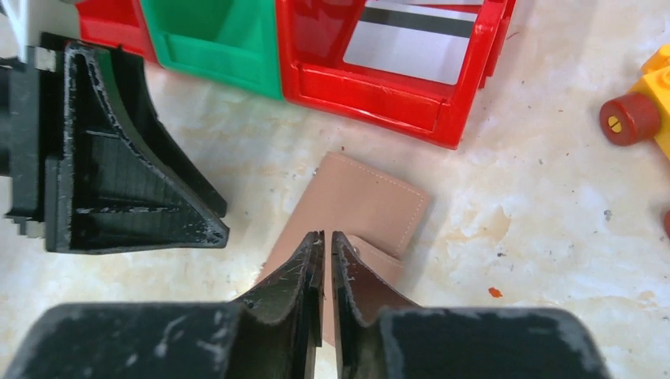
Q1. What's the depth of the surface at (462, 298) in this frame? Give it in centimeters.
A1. Estimated at 19.9 centimeters.

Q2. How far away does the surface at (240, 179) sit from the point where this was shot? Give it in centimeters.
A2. Somewhere near 26.5 centimeters.

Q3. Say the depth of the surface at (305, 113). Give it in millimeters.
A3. Roughly 261 millimeters from the viewpoint.

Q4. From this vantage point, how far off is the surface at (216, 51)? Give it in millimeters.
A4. It's roughly 242 millimeters from the lens.

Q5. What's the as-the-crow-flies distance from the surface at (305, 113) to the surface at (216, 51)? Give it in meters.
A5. They're about 0.076 meters apart.

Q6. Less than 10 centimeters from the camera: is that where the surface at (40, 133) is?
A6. no

